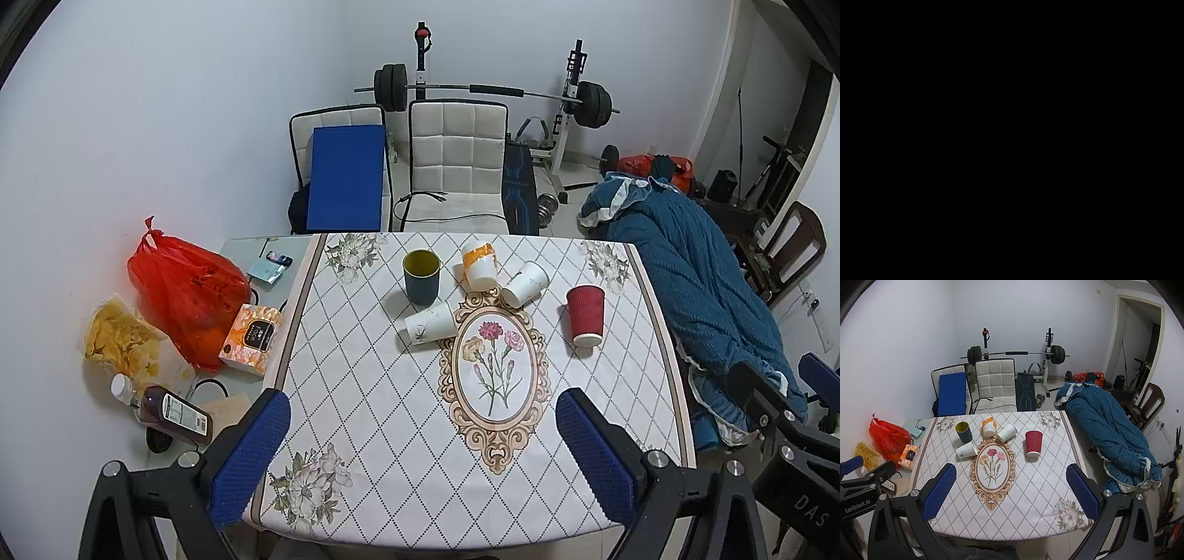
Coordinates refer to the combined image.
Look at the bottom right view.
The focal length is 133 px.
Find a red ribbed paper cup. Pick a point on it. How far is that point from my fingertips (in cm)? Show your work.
Where the fingertips would meet: pixel (1012, 463), depth ≈ 12.9 cm
Red ribbed paper cup: pixel (1033, 443), depth ≈ 59.3 cm
Forward = object depth - fingertip depth = 59.3 - 12.9 = 46.4 cm
Right of the fingertips ≈ 10.3 cm
Down from the fingertips ≈ 4.3 cm
Distance = √(forward² + right² + down²) = √(46.4² + 10.3² + 4.3²) = 47.7 cm
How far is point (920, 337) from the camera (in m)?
0.821
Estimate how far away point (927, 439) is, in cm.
70.4
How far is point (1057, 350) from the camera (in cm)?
168.4
